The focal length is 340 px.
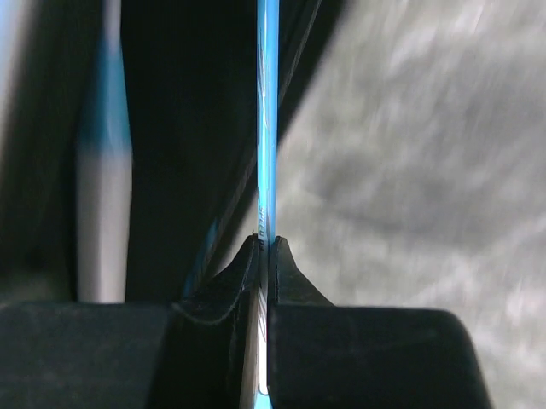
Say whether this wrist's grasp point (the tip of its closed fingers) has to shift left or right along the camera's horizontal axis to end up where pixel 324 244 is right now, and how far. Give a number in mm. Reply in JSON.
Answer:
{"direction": "right", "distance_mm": 32}

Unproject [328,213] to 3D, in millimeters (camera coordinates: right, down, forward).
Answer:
(28, 6, 192)

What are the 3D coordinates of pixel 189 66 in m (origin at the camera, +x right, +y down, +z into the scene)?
(-0.046, -0.070, 0.172)

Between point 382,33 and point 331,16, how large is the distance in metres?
0.02

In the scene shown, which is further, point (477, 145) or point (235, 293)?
point (477, 145)

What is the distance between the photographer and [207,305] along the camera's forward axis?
0.244 ft

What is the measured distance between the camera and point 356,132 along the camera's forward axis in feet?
0.56

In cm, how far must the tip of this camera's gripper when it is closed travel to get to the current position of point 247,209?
5.7

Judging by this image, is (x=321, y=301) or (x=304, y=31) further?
(x=304, y=31)

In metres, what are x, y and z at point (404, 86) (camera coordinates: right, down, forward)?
(0.058, -0.054, 0.155)

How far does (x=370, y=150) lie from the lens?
0.562ft

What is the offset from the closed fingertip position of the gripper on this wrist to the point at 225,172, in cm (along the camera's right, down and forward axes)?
(-2.6, -3.6, 4.5)

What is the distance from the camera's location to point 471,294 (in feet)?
0.64

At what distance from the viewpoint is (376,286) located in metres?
0.21

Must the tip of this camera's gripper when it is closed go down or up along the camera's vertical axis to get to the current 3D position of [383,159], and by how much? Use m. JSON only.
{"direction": "up", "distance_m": 0.041}

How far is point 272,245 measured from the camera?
128 millimetres

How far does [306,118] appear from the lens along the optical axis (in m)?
0.17

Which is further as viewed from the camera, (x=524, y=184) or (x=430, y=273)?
(x=430, y=273)

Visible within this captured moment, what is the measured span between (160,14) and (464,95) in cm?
14.9

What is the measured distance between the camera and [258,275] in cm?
9.9

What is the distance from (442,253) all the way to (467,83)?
0.297ft

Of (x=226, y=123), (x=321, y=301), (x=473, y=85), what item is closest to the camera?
(x=321, y=301)

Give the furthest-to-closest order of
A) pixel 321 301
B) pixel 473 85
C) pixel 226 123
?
pixel 226 123
pixel 473 85
pixel 321 301

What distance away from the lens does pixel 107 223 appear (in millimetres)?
186

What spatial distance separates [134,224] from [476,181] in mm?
203

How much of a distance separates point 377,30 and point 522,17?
0.06 meters

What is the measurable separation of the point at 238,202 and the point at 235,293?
0.397 ft
